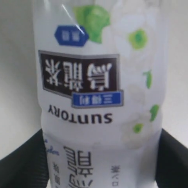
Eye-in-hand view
Question: Give me the direct distance from the blue-white bottle at (99, 98) to the spot at pixel (142, 15). [inches]
Answer: 1.4

Question: The spot at pixel (130, 170): more than 8 inches from the lens or not?
Answer: nope

Question: Please verify whether the lens is less than 7 inches from the blue-white bottle at (99, 98).
Answer: yep

Question: Not the pixel distance, the real one: how far is the spot at pixel (136, 131) from the spot at pixel (82, 150), in inches?
Answer: 0.9

